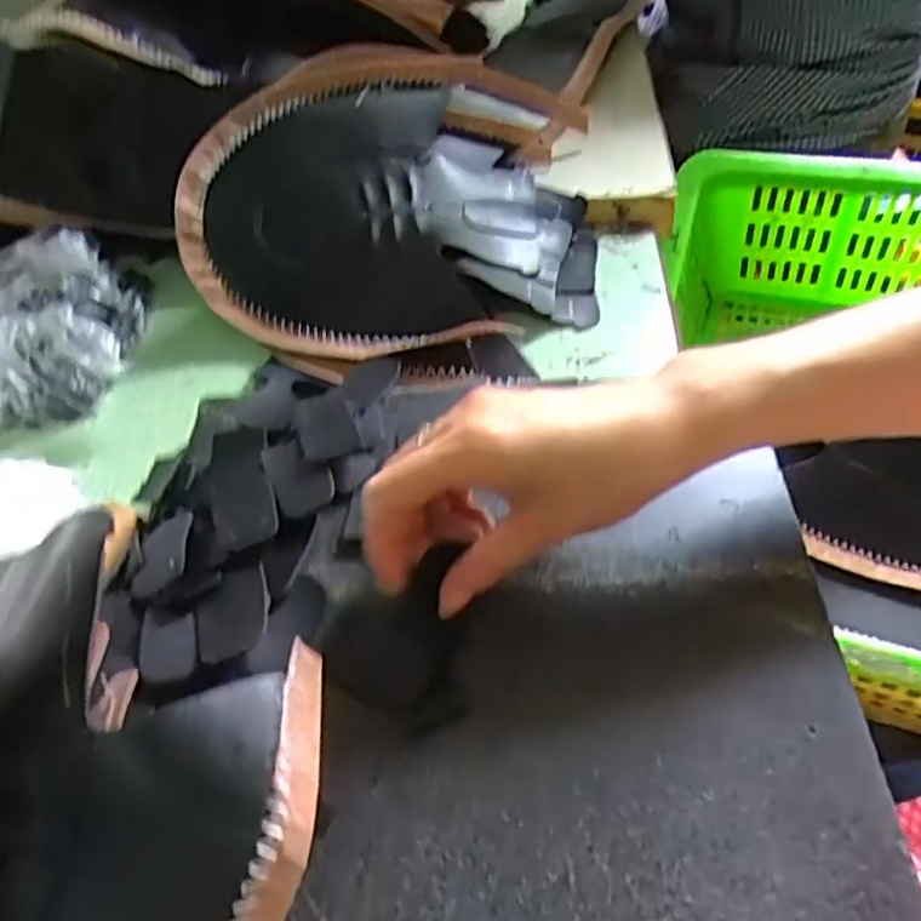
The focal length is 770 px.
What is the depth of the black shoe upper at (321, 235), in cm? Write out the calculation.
Edges: (213, 126), (586, 126)
Real size ≈ 24.2 cm
Size in pixels = 586 − 213 = 373 px
Depth = focal length × real size / size in pixels = 770 × 24.2 / 373 = 50.0 cm
